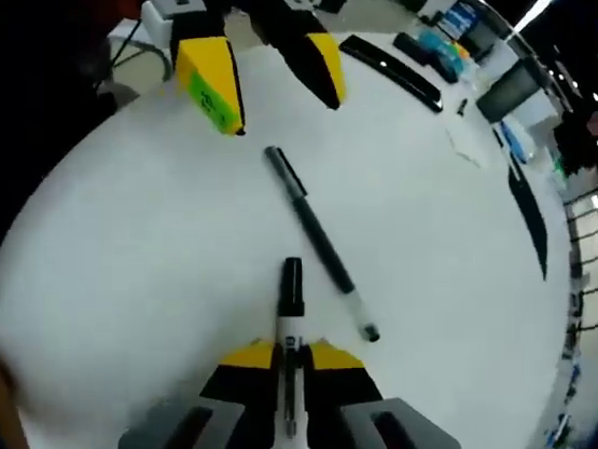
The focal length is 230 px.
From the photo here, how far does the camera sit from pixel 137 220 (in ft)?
0.38

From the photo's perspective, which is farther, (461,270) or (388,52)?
(388,52)

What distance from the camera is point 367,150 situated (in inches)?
7.14

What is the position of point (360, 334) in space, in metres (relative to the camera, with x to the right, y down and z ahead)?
(0.040, 0.070, 0.132)

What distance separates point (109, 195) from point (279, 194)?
12.0 centimetres

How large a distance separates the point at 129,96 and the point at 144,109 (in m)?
0.03

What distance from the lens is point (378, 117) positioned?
0.20 m

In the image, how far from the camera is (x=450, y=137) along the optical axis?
0.792ft

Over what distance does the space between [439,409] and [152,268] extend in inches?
10.11

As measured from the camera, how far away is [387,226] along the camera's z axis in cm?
16.3

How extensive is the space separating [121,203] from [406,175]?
226 mm

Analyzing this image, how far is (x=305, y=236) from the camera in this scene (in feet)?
0.47

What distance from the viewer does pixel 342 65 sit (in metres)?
0.22

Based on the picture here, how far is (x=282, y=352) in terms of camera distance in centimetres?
10.8

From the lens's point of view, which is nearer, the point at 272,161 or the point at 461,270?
the point at 272,161

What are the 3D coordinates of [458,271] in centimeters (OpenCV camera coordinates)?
(14.9, 4.1, 17.3)

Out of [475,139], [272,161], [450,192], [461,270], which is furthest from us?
[475,139]

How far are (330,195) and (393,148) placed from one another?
0.09 metres

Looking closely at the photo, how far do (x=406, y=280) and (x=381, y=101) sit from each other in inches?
7.37

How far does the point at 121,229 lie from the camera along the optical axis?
112 millimetres

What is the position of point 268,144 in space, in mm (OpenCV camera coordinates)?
(-22, -58, 157)

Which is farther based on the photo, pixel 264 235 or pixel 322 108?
pixel 322 108

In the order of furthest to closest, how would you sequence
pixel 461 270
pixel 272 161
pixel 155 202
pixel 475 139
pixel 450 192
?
pixel 475 139 → pixel 450 192 → pixel 461 270 → pixel 272 161 → pixel 155 202
